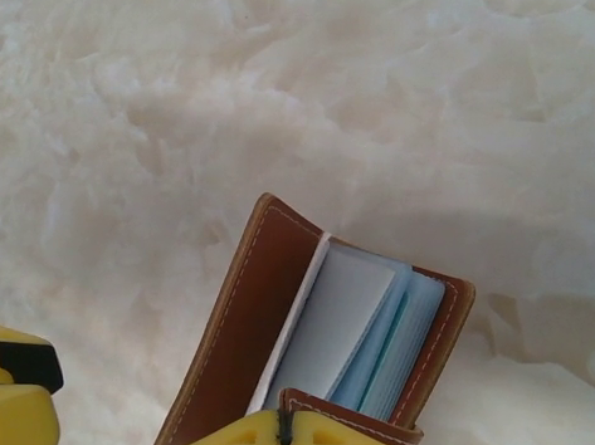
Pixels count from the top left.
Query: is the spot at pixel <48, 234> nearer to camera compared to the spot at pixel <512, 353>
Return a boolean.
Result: False
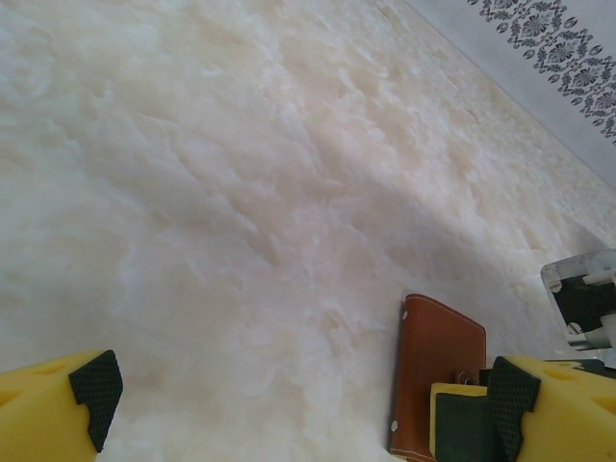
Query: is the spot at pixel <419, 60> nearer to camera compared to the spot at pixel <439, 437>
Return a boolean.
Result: False
